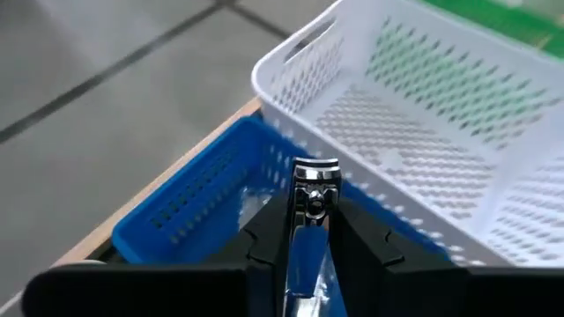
Which would the camera see as farther away: the blue bin @ (x=189, y=207) or the small chrome clipper @ (x=314, y=187)?
A. the small chrome clipper B. the blue bin
B

Compute the norm of the vector from the blue bin @ (x=189, y=207) to pixel (x=164, y=205).
A. 2.2 cm B. 3.2 cm
A

What's the camera's distance to pixel (x=164, y=205)?
A. 7.9 cm B. 17.2 cm
B

Relative to the camera, is pixel (x=164, y=41) nearer than pixel (x=40, y=115)?
A. Yes B. No
B

Pixel (x=221, y=44) or pixel (x=278, y=129), farther from camera?
A. pixel (x=221, y=44) B. pixel (x=278, y=129)
A

